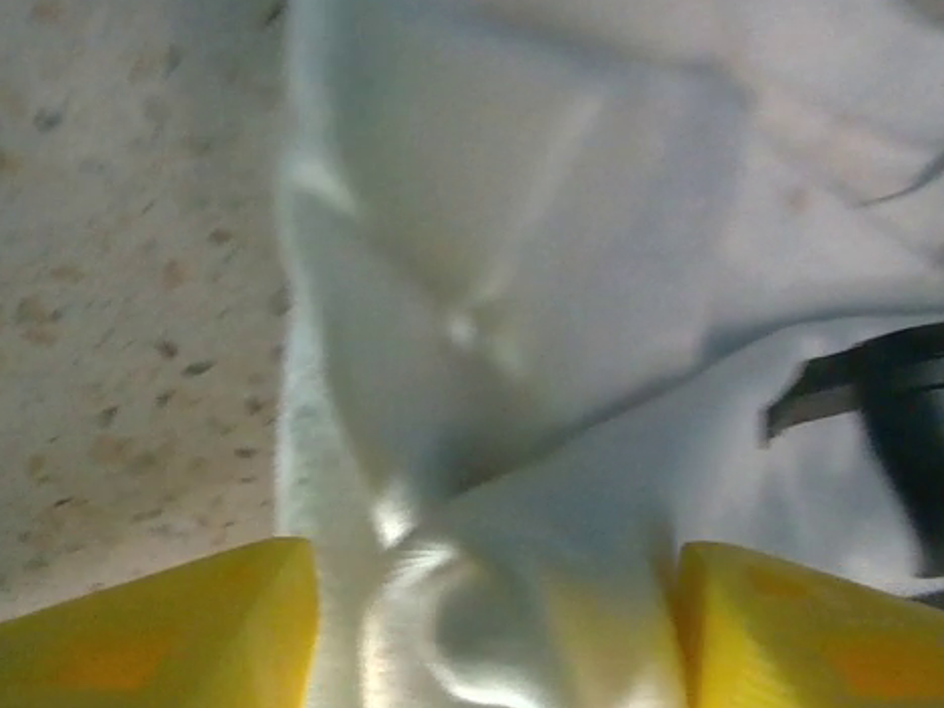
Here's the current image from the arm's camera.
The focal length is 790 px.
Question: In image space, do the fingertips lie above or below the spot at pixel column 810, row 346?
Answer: Below.

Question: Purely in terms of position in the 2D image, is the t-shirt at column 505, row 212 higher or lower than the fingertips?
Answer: Higher.

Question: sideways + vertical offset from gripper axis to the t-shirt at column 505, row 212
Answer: 0.001 metres right and 0.036 metres up.

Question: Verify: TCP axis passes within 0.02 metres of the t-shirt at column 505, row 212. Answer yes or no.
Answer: no

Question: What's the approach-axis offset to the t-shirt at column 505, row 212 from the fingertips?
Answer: 0.027 metres forward.

